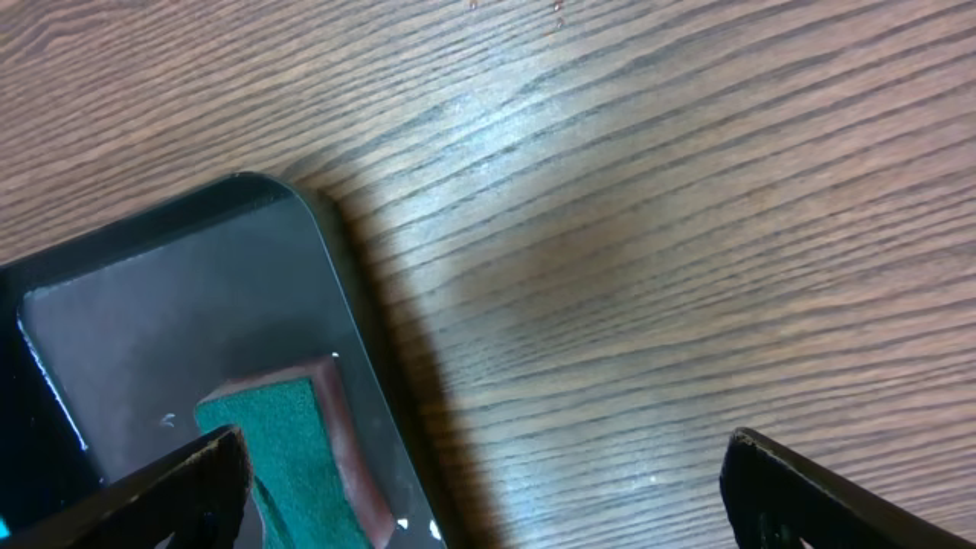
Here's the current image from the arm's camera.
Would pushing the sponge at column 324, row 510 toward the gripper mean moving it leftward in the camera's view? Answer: no
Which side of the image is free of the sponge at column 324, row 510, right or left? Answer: right
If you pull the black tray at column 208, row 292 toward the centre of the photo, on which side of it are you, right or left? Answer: right
